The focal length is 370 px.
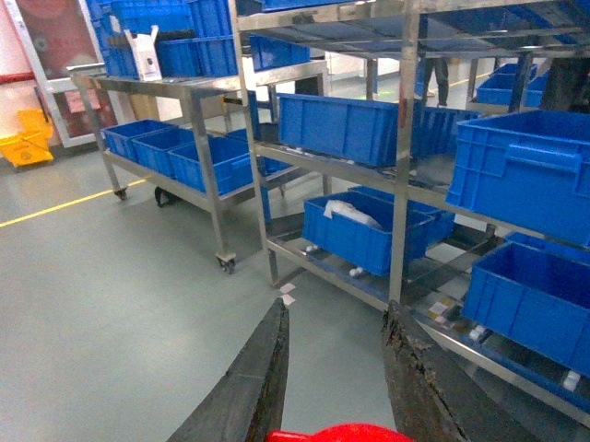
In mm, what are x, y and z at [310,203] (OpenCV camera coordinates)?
(37, -112, 1476)

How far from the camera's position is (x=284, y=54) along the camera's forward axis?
1.729m

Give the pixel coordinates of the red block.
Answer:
(335,433)

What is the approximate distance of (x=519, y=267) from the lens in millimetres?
1228

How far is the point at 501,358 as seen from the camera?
0.956 meters

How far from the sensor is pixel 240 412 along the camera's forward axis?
0.064 metres

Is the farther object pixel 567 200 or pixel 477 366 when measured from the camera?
pixel 477 366

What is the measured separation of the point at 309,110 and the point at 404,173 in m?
0.428

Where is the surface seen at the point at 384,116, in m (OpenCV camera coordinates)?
(0.230, -0.315, 1.007)

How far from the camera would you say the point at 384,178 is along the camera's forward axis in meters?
1.001

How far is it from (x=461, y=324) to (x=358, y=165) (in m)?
0.672

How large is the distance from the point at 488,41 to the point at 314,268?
2.966ft

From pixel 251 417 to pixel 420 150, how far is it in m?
1.233

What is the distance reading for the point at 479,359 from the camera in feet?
3.200

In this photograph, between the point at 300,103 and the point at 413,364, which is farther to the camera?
the point at 300,103

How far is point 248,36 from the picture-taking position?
4.020 feet

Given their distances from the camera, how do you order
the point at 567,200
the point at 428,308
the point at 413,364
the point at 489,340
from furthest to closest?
the point at 428,308 > the point at 489,340 > the point at 567,200 > the point at 413,364

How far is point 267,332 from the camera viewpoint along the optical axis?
8.5 cm
